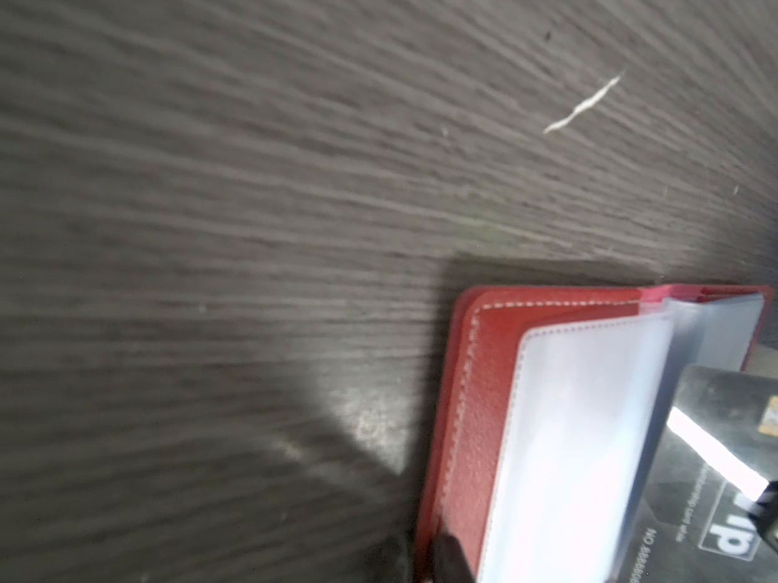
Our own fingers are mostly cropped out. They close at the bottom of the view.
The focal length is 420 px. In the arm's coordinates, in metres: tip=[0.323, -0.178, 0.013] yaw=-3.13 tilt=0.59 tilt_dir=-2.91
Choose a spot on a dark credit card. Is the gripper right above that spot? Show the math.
Dark credit card: pixel (753, 428)
Going straight down, the gripper lands at: (400, 559)
Error right in the image: about 0.099 m
Error up in the image: about 0.013 m
Image right, in the arm's axes = (cos(yaw), sin(yaw)) = (cos(-3.13), sin(-3.13)) = (-1.000, -0.012)
Image up, in the arm's axes = (-sin(yaw), cos(yaw)) = (0.012, -1.000)
Move = error right * image right + error up * image up = 0.099 * (-1.000, -0.012) + 0.013 * (0.012, -1.000) = (-0.099, -0.014) m
Goal = tip + move = (0.323, -0.178) + (-0.099, -0.014) = (0.224, -0.192) m
Length of the move = sqrt((-0.099)^2 + (-0.014)^2) = 0.100 m
Lined up (within 0.02 m)? 0.100 >= 0.02, so no
